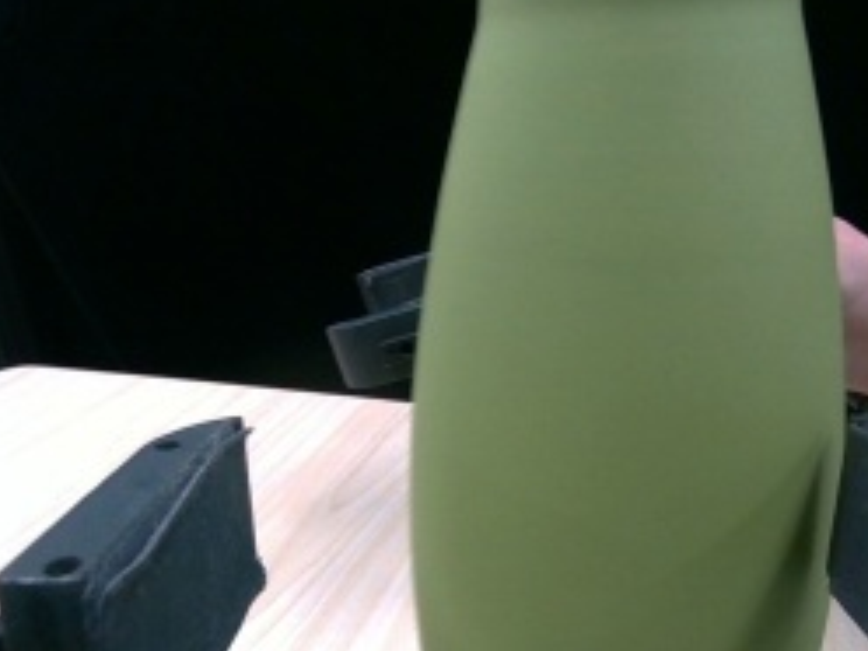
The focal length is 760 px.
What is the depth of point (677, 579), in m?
0.102
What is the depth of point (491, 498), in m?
0.104
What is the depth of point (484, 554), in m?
0.107
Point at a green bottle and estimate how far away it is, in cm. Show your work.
Position in the image: (628, 376)
Opposite edges: (418, 402), (841, 402)
Span in pixels = 841 - 418 = 423 px
True span ≈ 5.6 cm
Depth = focal length × true span / span in pixels = 760 × 5.6 / 423 = 10.1 cm
